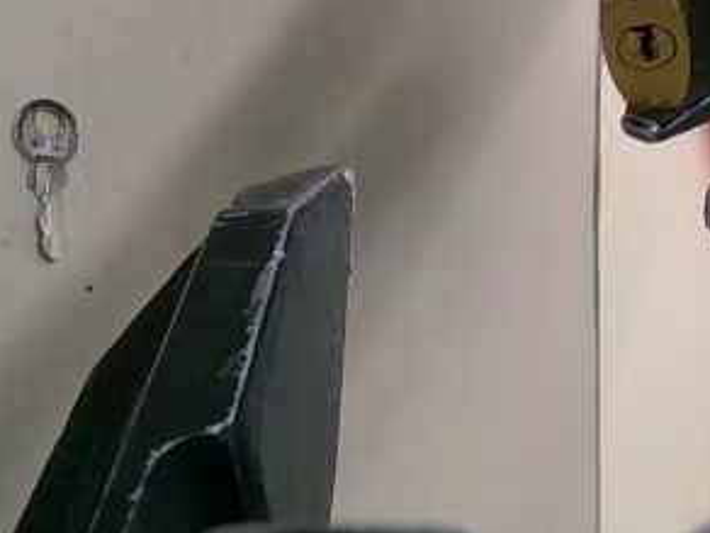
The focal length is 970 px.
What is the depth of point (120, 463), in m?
0.060
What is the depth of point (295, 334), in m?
0.075
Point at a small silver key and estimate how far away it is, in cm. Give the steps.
Location: (47, 181)
Edges: (43, 101), (43, 259)
Apparent size = 259 - 101 = 158 px
Actual size: about 2.4 cm
Distance from the camera = focal length * actual size / apparent size = 970 * 2.4 / 158 = 14.7 cm
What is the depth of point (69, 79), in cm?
15.3
